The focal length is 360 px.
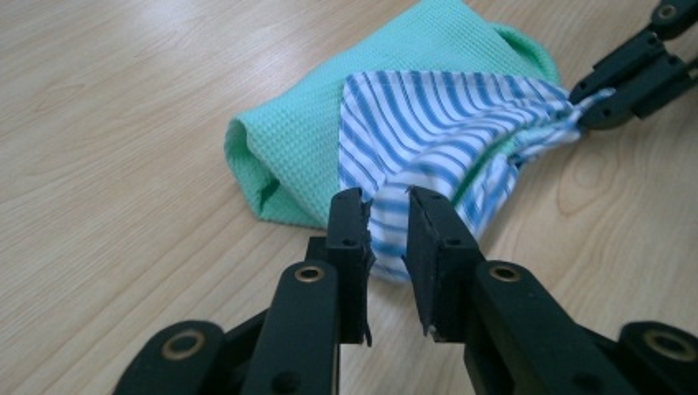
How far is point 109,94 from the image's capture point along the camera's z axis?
0.23m

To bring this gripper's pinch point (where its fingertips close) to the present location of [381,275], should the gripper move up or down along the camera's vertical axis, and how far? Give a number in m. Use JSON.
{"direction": "down", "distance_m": 0.024}

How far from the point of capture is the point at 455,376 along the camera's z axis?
12.6 centimetres

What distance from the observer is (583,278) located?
14.1 cm

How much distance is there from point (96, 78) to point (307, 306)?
0.846ft

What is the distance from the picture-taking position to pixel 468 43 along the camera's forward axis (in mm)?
199

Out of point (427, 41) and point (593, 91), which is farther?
point (427, 41)

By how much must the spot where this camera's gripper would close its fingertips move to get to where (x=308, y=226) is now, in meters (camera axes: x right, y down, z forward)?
(-0.028, 0.005, 0.048)

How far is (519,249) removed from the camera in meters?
0.15

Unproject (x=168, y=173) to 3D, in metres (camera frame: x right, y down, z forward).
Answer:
(-0.095, -0.013, 0.186)

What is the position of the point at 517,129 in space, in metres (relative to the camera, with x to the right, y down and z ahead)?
(0.074, -0.030, 0.157)

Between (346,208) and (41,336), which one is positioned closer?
(346,208)

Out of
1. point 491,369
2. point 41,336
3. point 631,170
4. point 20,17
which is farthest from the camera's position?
point 20,17

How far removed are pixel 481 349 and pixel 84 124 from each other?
24.4 centimetres

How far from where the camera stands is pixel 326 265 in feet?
0.24

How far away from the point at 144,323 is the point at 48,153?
12.9 centimetres

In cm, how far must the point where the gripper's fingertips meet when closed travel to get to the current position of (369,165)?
4.0

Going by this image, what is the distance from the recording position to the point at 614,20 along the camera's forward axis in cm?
23.2

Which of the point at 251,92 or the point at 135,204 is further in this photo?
the point at 251,92

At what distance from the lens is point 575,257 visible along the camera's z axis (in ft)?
0.48

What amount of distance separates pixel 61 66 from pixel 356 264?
0.933ft

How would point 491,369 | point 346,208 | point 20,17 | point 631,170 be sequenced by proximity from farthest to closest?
1. point 20,17
2. point 631,170
3. point 346,208
4. point 491,369

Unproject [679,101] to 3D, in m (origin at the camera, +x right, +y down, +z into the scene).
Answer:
(0.175, -0.051, 0.188)

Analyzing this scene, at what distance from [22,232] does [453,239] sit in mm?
204

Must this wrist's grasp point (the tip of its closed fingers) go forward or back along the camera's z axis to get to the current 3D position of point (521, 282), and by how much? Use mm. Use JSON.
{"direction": "back", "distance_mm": 47}

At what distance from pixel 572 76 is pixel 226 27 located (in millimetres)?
233

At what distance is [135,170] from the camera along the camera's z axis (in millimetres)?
189
